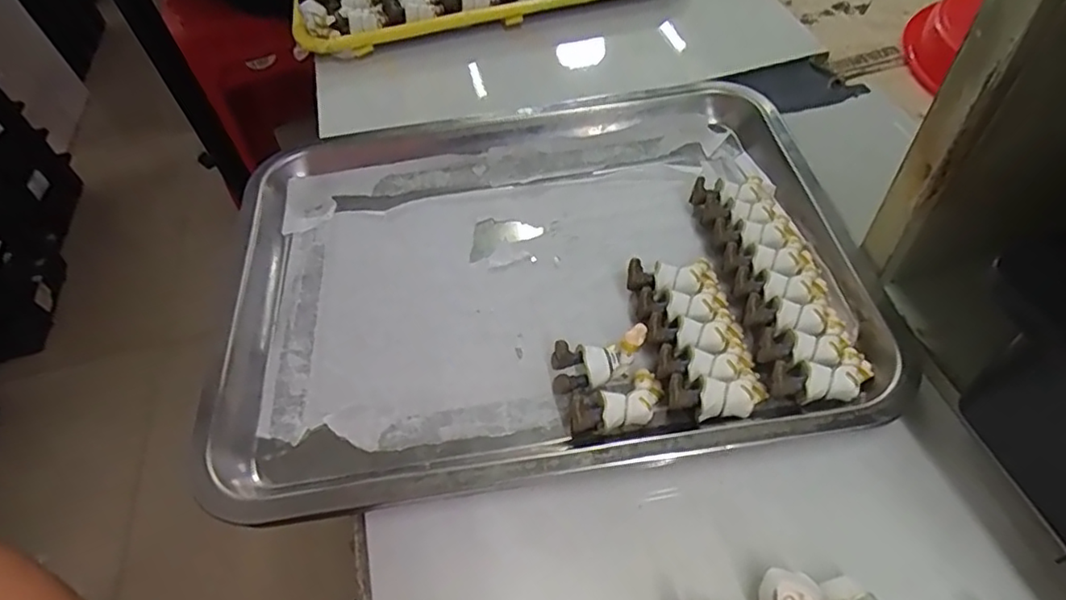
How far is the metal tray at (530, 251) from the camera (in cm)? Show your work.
Opposite edges: (193, 459), (913, 341)
Actual span ≈ 42.0 cm
Apparent span = sqrt((913 - 193)^2 + (459 - 341)^2) = 730 px
Focal length ≈ 610 px
Depth = focal length * actual span / apparent span = 610 * 42.0 / 730 = 35.1 cm
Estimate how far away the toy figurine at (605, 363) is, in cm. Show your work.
Opposite edges: (550, 363), (644, 343)
Actual span ≈ 4.7 cm
Apparent span = sqrt((644 - 550)^2 + (363 - 343)^2) = 96 px
Depth = focal length * actual span / apparent span = 610 * 4.7 / 96 = 29.9 cm
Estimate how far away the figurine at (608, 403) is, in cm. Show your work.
Opposite edges: (569, 423), (663, 390)
Actual span ≈ 4.8 cm
Apparent span = sqrt((663 - 569)^2 + (423 - 390)^2) = 100 px
Depth = focal length * actual span / apparent span = 610 * 4.8 / 100 = 29.3 cm
